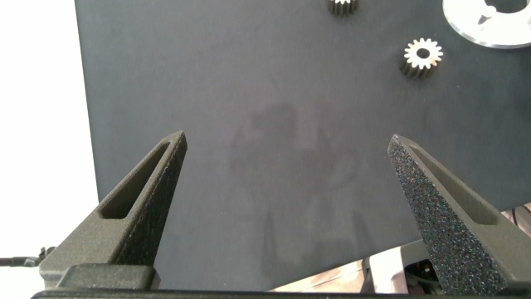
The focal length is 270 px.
the gear near (423, 54) width across (centimetres): 3.6
the gear near (423, 54) camera range (centimetres): 32.3
